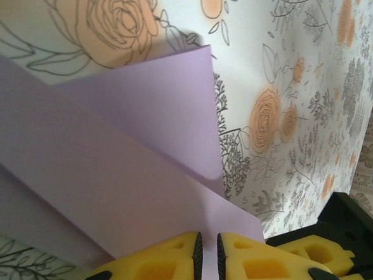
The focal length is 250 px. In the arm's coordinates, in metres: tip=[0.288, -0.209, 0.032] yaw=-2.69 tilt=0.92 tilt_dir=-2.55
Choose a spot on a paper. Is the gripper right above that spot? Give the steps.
Paper: pixel (114, 165)
Where the gripper would land: (197, 236)
Gap right in the picture ~ -0.025 m
Gap up in the picture ~ 0.037 m
Picture right, in the arm's axes = (cos(yaw), sin(yaw)) = (cos(-2.69), sin(-2.69)) = (-0.900, -0.436)
Picture up, in the arm's axes = (-sin(yaw), cos(yaw)) = (0.436, -0.900)
Move = gap right * picture right + gap up * picture up = -0.025 * (-0.900, -0.436) + 0.037 * (0.436, -0.900) = (0.039, -0.022) m
Goal = tip + move = (0.288, -0.209) + (0.039, -0.022) = (0.327, -0.231) m
Length of the move = sqrt(0.039**2 + (-0.022)**2) = 0.045 m
Lined up (within 0.02 m)? 0.045 >= 0.02, so no
